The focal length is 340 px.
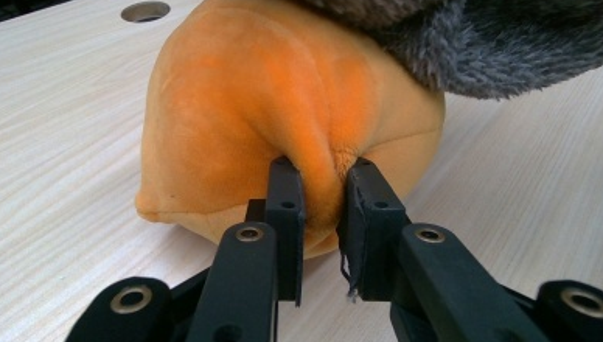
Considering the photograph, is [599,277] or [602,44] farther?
[599,277]

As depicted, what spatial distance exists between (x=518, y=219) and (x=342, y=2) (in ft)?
0.501

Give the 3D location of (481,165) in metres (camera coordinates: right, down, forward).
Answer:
(0.112, -0.003, 0.213)

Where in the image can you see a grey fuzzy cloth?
[459, 27]

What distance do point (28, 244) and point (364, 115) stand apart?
0.596ft

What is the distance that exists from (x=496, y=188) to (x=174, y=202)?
180 mm

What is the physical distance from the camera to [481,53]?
13.1 cm

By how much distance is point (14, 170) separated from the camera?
19.9cm

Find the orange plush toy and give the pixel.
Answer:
(272, 97)

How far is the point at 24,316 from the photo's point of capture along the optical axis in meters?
0.146

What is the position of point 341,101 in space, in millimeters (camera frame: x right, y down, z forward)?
(11, -19, 94)

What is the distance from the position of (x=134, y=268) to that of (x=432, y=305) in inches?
5.87

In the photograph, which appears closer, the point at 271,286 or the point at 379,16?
the point at 271,286

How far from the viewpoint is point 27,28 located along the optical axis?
315 mm

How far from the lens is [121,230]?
0.575 ft

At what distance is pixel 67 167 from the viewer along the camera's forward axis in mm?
202

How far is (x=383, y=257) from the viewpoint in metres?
0.079

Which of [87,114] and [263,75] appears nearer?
[263,75]

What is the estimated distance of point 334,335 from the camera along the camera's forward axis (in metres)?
0.146
